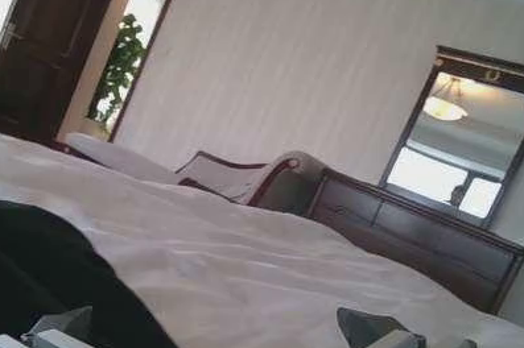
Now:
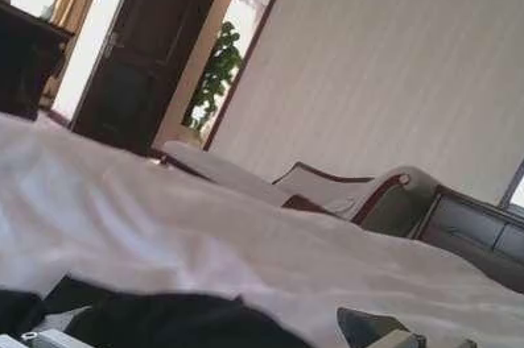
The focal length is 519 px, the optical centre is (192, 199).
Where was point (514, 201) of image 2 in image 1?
[391, 180]
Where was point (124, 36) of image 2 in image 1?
[22, 26]
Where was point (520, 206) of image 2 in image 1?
[397, 185]
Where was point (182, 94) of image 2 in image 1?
[86, 86]
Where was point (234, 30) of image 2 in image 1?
[136, 23]
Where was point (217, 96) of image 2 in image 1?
[121, 89]
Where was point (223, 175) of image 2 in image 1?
[126, 165]
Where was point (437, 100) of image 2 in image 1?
[324, 90]
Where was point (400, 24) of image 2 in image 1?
[290, 18]
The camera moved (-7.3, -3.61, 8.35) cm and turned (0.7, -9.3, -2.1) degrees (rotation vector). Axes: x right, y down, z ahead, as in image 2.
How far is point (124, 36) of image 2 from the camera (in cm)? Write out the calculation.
Match in image 1: (22, 26)
Lens distortion: small
Corrected for the turn = (22, 26) rotated by (-0.7, 9.3, 2.1) degrees = (118, 35)
Disparity in x = 118 − 124 = -6 px, too small to triangulate
Depth by eye ≈ 455.3 cm
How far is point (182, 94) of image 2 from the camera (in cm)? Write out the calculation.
Match in image 1: (86, 86)
Lens distortion: small
Corrected for the turn = (86, 86) rotated by (-0.7, 9.3, 2.1) degrees = (176, 92)
Disparity in x = 176 − 182 = -6 px, too small to triangulate
Depth by eye ≈ 519.6 cm
